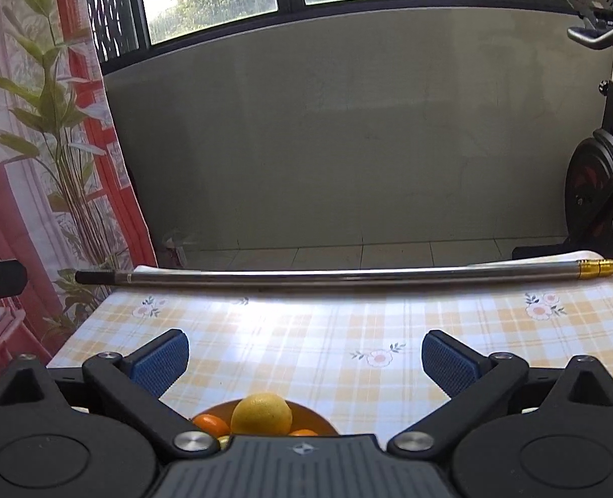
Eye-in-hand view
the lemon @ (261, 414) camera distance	0.303 meters.
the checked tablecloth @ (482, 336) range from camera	0.397 meters.
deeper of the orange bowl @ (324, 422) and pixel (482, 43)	Pixel (482, 43).
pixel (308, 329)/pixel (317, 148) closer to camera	Pixel (308, 329).
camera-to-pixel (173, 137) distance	1.542 meters.
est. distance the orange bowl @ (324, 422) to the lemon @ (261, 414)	0.061 meters.
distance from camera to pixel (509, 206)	1.378 meters.
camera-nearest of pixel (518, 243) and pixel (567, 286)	Pixel (567, 286).
